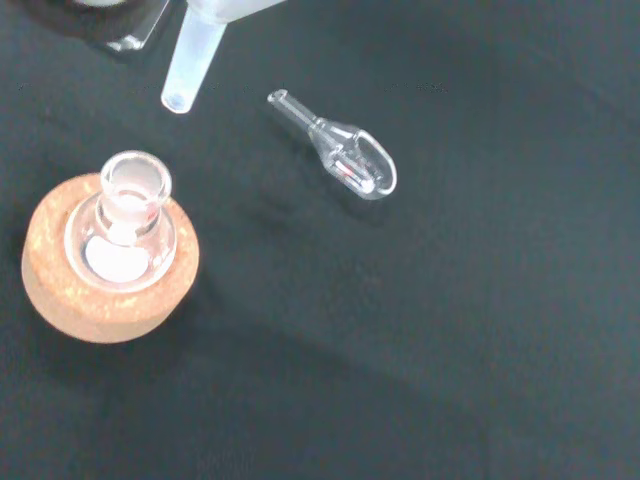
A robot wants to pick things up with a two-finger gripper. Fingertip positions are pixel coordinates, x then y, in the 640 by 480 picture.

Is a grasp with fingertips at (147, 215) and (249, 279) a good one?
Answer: No

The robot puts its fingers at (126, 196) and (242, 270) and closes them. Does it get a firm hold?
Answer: No

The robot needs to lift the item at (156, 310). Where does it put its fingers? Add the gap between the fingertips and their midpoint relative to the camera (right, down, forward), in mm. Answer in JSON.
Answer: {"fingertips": [[61, 169], [193, 216]], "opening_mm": 60, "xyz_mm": [-88, -22, 280]}

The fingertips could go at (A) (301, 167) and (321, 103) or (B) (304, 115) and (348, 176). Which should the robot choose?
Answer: A

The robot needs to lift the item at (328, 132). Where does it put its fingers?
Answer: [[323, 176], [328, 117]]

